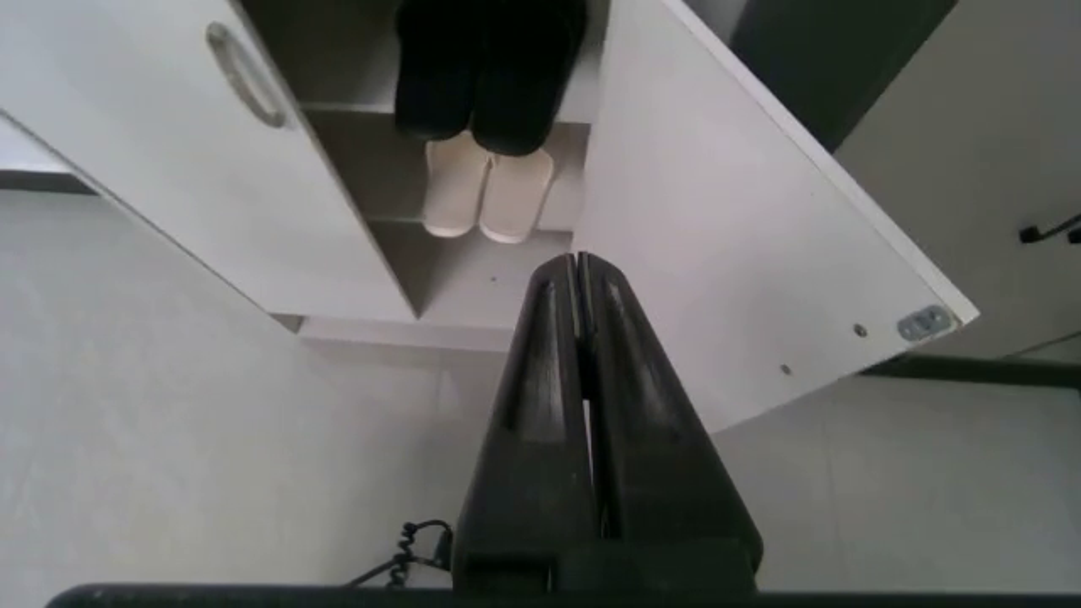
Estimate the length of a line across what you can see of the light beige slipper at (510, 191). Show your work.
Physical size ≈ 8.6 cm
Opposite edges: (487, 184), (543, 203)
Size in pixels = √((543 - 487)² + (203 - 184)²) = 59 px
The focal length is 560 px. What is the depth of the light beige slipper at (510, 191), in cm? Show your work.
Distance from the camera = focal length · physical size / size in pixels = 560 · 8.6 / 59 = 81.6 cm
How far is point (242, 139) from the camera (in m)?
0.460
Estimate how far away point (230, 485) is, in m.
1.058
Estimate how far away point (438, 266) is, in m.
1.020
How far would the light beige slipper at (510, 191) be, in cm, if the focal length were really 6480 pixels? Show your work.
Distance from the camera = focal length · physical size / size in pixels = 6480 · 8.6 / 59 = 944.5 cm
